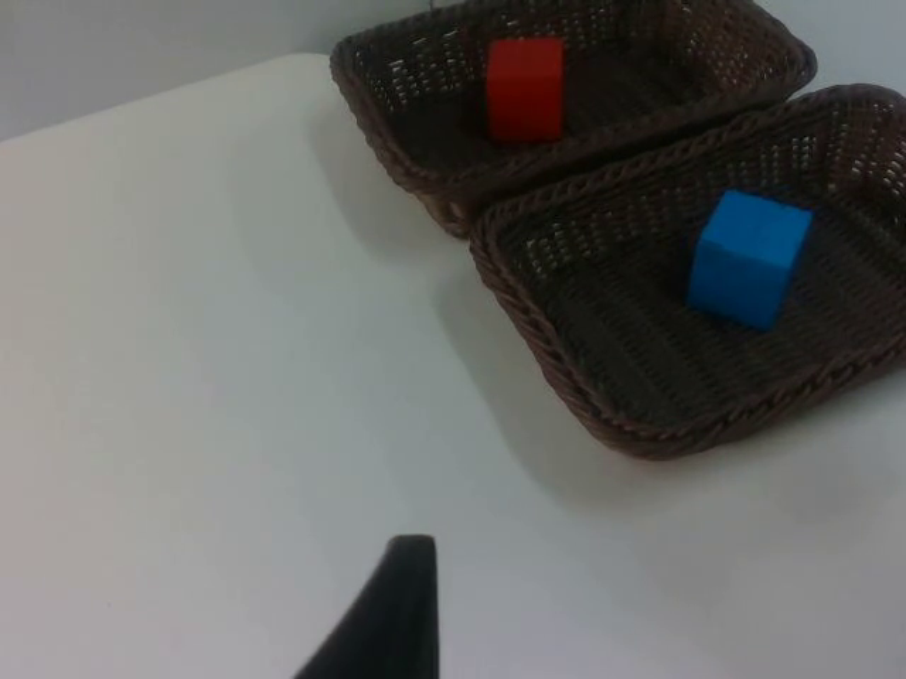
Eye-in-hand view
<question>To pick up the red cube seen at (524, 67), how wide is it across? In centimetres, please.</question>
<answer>5</answer>
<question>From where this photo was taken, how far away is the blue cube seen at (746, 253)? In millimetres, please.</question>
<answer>466</answer>
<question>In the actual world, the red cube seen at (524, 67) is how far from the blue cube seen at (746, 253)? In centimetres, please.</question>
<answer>21</answer>
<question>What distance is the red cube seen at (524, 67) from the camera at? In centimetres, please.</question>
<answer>58</answer>
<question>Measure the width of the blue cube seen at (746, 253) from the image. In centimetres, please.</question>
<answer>5</answer>
